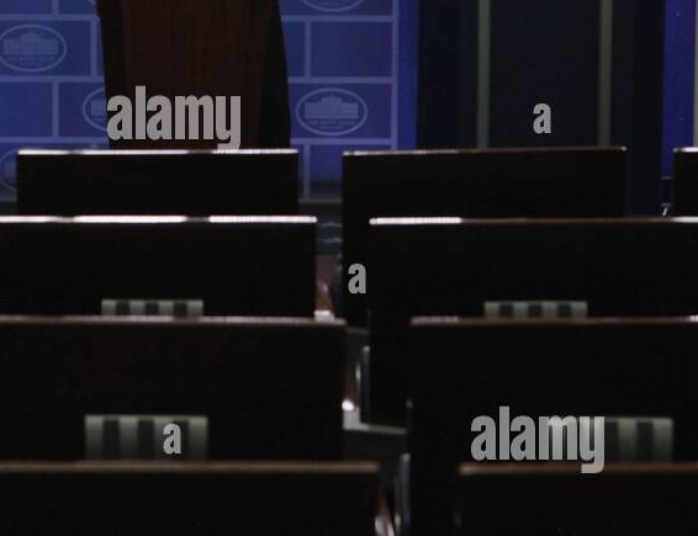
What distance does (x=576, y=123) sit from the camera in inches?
290

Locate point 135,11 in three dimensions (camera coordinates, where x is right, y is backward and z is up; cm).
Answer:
(-45, -438, 54)

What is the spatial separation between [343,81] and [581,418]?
5062 millimetres

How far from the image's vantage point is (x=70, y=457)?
2.56 meters

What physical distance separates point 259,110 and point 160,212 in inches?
38.8

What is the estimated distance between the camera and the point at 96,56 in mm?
7526

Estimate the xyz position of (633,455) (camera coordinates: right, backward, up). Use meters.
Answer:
(0.35, -2.64, -0.23)

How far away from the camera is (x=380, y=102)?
25.0 feet

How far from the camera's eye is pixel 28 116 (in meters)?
7.52

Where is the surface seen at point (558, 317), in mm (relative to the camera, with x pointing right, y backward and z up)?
(274, -2796, -64)

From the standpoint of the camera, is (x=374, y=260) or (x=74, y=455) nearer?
(x=74, y=455)

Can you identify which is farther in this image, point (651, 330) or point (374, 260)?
point (374, 260)

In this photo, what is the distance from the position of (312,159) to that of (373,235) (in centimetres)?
448

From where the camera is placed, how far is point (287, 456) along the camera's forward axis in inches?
104

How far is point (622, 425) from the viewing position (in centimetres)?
263

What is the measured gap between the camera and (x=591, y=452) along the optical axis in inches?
104

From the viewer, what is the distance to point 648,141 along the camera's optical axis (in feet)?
24.2

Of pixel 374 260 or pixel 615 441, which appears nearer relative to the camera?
pixel 615 441

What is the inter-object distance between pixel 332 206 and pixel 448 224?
4.34m

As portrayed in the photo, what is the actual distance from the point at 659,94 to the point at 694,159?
356 centimetres

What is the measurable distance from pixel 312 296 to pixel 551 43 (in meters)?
4.27
